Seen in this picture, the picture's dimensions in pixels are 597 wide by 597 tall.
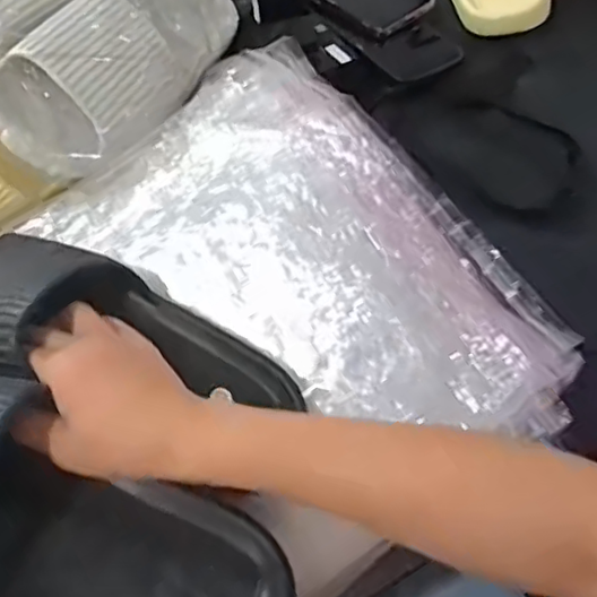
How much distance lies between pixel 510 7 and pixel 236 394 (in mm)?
458

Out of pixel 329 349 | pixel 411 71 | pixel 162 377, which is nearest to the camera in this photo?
pixel 162 377

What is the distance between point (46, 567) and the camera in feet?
1.215

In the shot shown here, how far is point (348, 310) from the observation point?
465 mm

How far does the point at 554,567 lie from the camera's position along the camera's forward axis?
36.1cm

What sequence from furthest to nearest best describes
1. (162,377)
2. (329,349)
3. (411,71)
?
(411,71) → (329,349) → (162,377)

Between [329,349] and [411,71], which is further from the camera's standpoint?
[411,71]

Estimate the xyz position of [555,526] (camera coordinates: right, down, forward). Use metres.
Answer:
(0.115, 0.101, 0.359)

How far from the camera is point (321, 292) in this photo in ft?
1.538

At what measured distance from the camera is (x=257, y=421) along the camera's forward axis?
39.3 cm

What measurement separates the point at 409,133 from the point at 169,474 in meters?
0.357

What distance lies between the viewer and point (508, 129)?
2.022 ft

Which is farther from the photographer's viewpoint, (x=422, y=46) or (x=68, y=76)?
(x=422, y=46)

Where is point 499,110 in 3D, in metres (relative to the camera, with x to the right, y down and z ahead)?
(0.173, -0.167, 0.627)

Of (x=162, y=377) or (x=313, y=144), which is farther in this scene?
(x=313, y=144)

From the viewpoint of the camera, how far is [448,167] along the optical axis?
0.596 m

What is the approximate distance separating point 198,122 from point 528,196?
0.270m

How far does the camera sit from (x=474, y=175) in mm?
592

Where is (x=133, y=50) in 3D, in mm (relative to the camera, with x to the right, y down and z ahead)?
(-120, -181, 486)

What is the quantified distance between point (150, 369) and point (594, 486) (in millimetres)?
225

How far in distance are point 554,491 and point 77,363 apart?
245mm

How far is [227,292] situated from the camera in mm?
476

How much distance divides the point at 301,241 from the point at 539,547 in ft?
0.713
